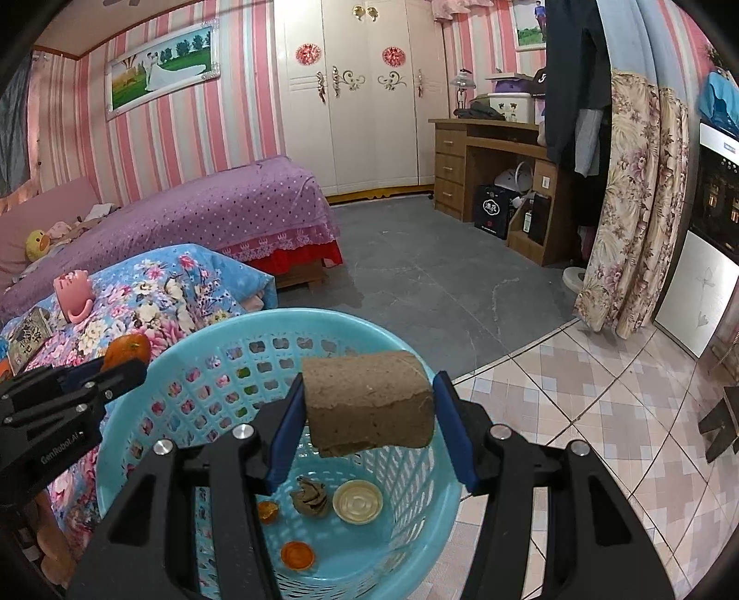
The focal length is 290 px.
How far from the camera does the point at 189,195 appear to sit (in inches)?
42.52

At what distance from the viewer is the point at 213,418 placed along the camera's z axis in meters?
0.24

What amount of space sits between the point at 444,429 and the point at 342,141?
2482 mm

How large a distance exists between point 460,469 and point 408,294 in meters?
1.10

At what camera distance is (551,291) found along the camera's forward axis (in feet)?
3.62

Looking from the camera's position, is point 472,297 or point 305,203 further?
point 472,297

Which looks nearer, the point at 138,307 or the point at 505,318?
the point at 138,307

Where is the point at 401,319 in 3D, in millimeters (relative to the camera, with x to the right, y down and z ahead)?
(113, 60, 1029)

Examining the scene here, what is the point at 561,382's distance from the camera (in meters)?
0.71

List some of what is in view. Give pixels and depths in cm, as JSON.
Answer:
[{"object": "crumpled scrap", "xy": [312, 496], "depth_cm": 27.0}, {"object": "brown cardboard roll", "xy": [370, 406], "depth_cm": 10.8}, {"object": "white lid", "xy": [358, 501], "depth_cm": 28.4}]

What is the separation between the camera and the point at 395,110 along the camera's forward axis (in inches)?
82.56

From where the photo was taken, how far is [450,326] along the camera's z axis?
3.211 ft

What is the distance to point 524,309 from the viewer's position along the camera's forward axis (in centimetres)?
102.2

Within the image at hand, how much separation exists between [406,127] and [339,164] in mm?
715

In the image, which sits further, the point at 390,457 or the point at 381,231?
the point at 381,231

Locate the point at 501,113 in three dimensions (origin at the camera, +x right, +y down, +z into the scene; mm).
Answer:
(893, -1292, 1473)

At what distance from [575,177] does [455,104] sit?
5.799 feet

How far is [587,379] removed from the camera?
690 mm
